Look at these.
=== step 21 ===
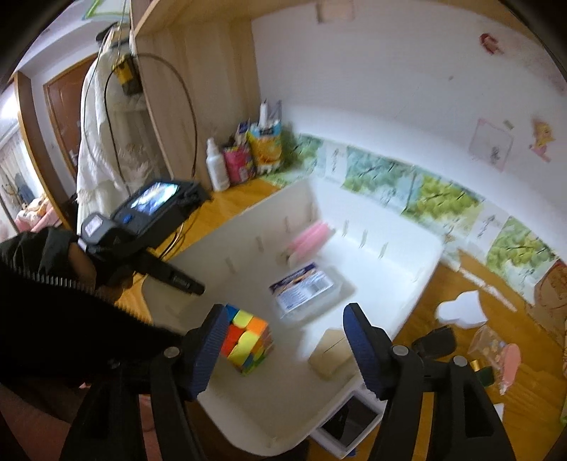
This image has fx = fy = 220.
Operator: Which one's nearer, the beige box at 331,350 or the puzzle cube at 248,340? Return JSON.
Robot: {"estimate": "puzzle cube"}
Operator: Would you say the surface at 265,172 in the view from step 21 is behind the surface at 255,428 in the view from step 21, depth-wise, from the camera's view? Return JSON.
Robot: {"estimate": true}
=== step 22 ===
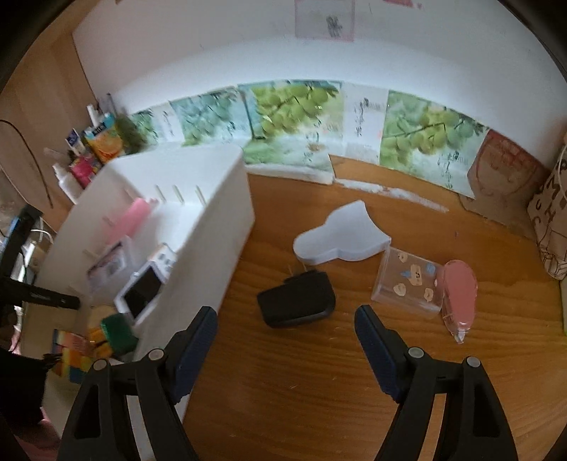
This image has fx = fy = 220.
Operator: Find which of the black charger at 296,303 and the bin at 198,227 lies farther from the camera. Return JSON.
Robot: {"estimate": "black charger"}
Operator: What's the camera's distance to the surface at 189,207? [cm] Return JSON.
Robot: {"estimate_cm": 26.0}
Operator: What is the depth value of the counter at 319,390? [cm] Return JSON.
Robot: {"estimate_cm": 14.4}
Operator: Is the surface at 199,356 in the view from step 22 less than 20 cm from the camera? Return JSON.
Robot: {"estimate": true}
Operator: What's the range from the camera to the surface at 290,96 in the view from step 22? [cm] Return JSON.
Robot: {"estimate_cm": 25.7}
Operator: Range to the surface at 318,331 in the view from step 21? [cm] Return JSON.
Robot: {"estimate_cm": 25.8}
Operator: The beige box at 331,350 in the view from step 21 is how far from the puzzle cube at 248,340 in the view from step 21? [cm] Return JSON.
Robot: {"estimate_cm": 10.2}
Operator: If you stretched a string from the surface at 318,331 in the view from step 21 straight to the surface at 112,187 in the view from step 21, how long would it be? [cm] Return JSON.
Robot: {"estimate_cm": 54.7}
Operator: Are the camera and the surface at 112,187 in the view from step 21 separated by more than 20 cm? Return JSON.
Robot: {"estimate": true}
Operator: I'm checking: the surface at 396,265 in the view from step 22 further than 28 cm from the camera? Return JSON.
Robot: {"estimate": false}
